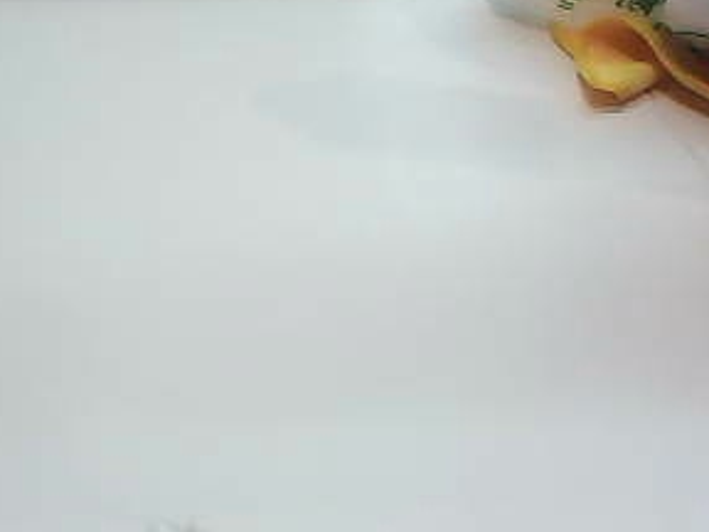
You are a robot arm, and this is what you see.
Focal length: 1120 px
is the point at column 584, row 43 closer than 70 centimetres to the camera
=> Yes
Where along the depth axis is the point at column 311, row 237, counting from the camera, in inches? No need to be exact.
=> About 16 inches
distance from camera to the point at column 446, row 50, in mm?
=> About 523 millimetres
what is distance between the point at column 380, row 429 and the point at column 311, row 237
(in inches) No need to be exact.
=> About 4 inches
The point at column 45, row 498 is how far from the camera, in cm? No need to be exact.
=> About 30 centimetres
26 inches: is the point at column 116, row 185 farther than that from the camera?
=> No
